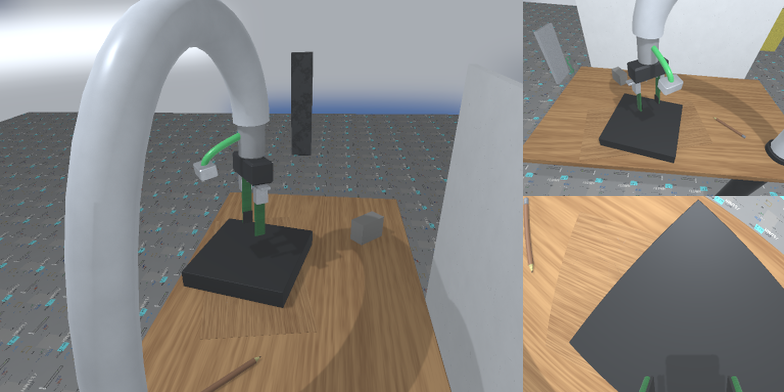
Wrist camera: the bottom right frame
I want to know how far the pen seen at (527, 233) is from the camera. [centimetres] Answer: ~27.9 centimetres
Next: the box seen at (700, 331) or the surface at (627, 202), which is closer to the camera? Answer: the box seen at (700, 331)
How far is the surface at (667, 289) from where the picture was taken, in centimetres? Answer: ~20.8 centimetres
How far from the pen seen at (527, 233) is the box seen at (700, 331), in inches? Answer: ~11.8 inches
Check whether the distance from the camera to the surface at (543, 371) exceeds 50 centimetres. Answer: nope
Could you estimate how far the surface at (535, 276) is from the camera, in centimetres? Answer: ~29.1 centimetres
